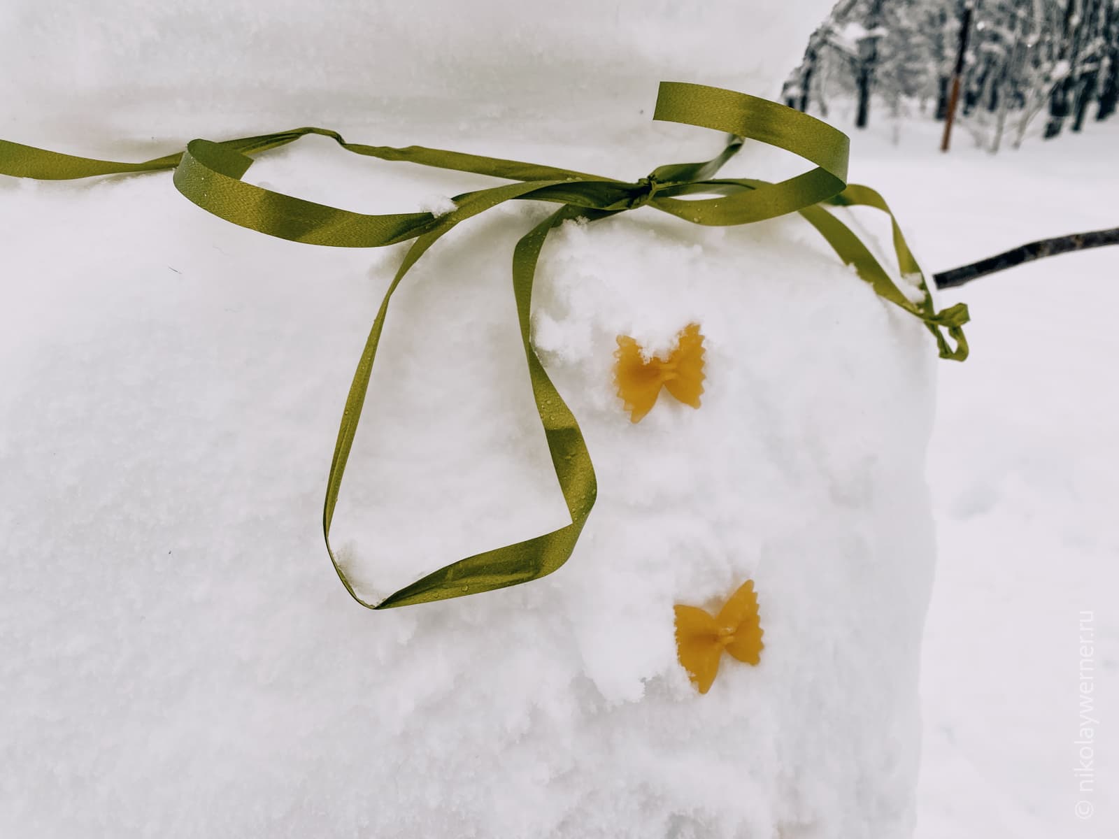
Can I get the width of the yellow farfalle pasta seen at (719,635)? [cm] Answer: My estimate is 3.2 centimeters.
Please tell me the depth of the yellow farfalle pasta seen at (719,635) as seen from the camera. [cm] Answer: 30.5 centimeters from the camera.
